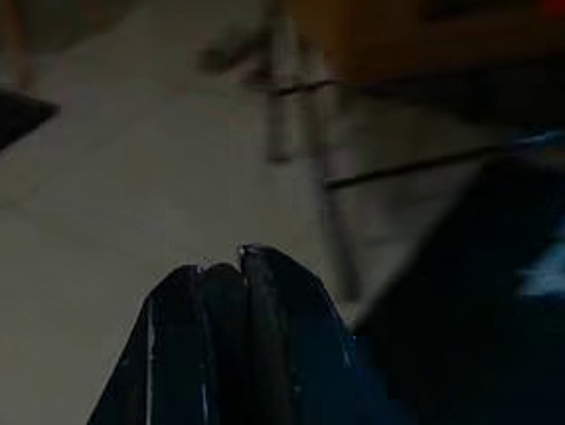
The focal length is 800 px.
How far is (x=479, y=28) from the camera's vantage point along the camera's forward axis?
3.159 feet

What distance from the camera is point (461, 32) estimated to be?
3.151ft

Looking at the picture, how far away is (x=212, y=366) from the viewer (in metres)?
0.077

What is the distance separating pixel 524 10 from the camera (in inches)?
37.97

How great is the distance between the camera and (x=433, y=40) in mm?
955

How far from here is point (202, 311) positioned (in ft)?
0.288

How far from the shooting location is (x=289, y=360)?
3.01 inches
